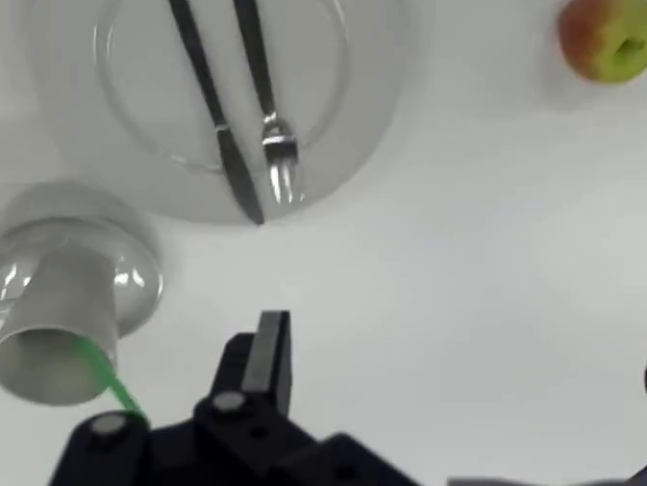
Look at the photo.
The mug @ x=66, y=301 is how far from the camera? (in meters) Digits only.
0.517
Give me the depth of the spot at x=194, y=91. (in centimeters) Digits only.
51.6
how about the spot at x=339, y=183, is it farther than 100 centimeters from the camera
no
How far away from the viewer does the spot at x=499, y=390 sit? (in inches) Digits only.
30.0
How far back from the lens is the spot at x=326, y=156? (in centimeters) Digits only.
56.4
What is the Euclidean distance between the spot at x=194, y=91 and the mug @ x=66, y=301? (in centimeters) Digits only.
17.8
